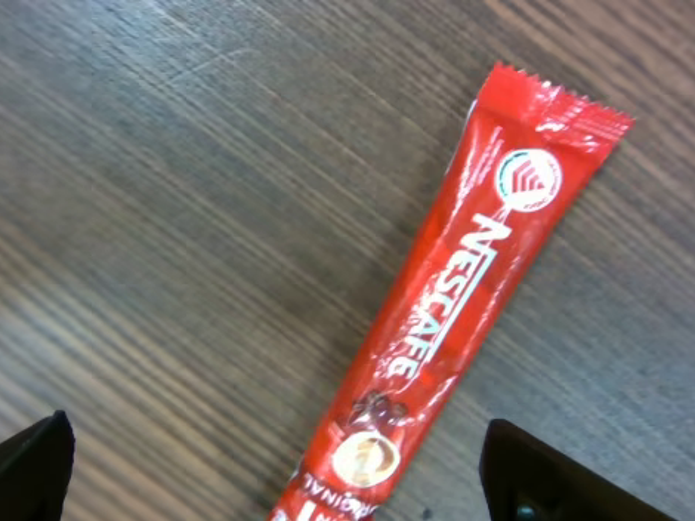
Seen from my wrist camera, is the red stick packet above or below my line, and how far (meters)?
up 0.052

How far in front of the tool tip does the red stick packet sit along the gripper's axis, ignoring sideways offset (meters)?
0.046

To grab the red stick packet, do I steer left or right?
right

